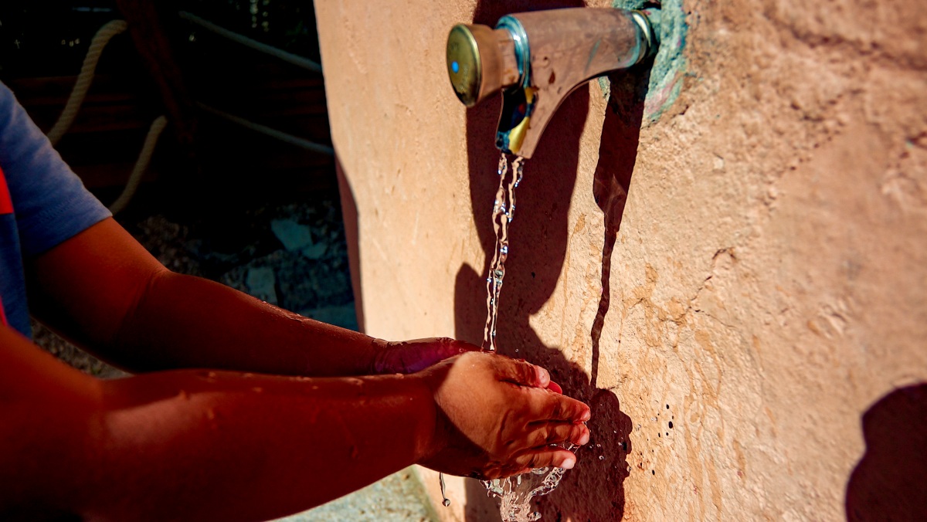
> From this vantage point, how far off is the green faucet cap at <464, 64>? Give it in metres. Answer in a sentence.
The green faucet cap at <464, 64> appears at a camera distance of 0.34 m.
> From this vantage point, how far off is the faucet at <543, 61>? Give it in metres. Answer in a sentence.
The faucet at <543, 61> appears at a camera distance of 0.35 m.
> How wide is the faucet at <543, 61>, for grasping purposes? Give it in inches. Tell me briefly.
The faucet at <543, 61> is approximately 2 in in width.
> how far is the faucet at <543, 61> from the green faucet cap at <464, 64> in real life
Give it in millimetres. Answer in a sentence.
A string stretched from the green faucet cap at <464, 64> to the faucet at <543, 61> would measure 39 mm.
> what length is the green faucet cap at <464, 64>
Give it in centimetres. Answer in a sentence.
The object referred to as the green faucet cap at <464, 64> is roughly 4 cm long.
